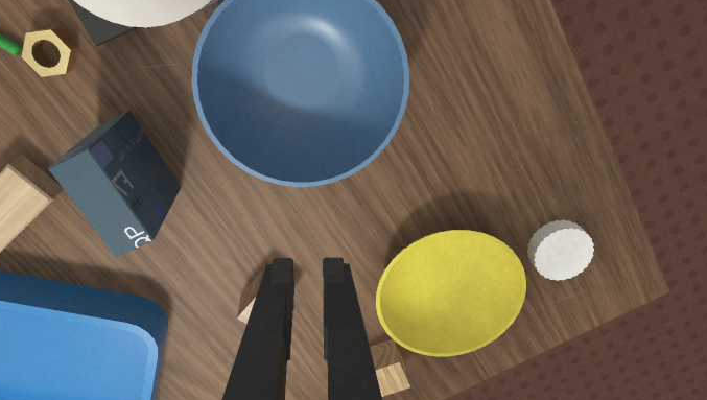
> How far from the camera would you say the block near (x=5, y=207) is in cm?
33.3 centimeters
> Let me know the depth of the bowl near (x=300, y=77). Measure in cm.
33.3 centimeters
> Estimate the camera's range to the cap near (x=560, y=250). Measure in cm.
39.5 centimeters
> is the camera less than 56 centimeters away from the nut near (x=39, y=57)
yes
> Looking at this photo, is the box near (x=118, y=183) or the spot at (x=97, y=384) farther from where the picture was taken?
the spot at (x=97, y=384)
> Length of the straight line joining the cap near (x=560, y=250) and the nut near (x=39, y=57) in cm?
37.1 centimeters
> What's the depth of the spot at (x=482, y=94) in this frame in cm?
35.4 centimeters
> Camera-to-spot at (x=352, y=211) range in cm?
38.1 centimeters
